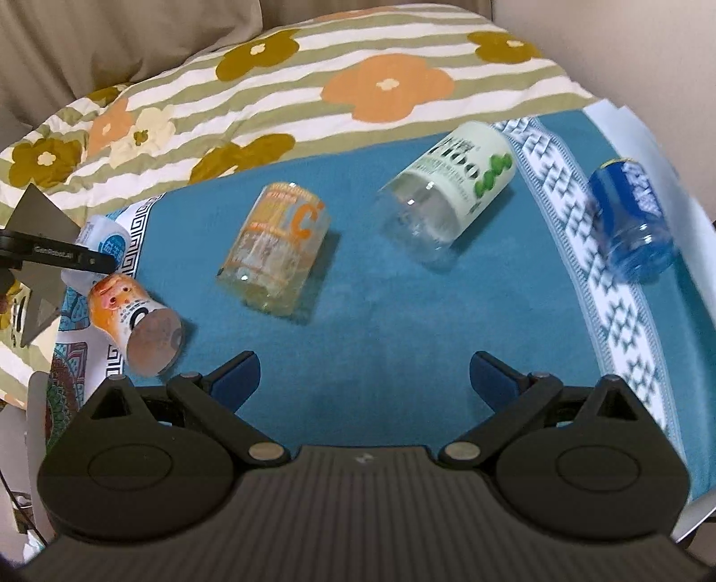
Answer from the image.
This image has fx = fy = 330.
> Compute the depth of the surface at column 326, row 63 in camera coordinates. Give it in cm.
It's roughly 73 centimetres from the lens.
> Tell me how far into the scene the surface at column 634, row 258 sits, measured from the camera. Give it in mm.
Its depth is about 190 millimetres.
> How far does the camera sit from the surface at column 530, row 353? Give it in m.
Estimated at 0.21 metres.
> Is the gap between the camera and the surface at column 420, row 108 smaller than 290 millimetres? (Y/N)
N
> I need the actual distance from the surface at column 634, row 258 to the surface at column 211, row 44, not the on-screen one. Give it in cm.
Around 140 centimetres.
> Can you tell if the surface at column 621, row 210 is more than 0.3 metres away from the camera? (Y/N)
N
